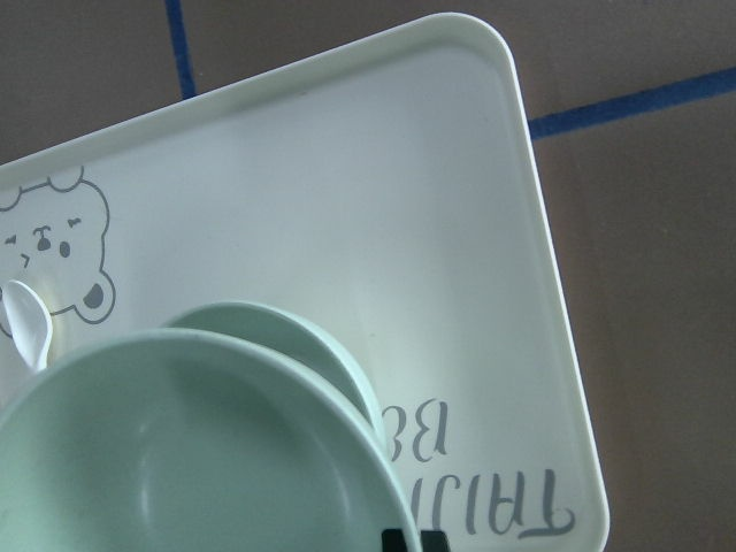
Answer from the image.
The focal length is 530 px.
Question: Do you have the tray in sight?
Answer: Yes.

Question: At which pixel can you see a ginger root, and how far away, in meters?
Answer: No ginger root in this image.

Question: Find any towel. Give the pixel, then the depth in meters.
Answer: No towel in view.

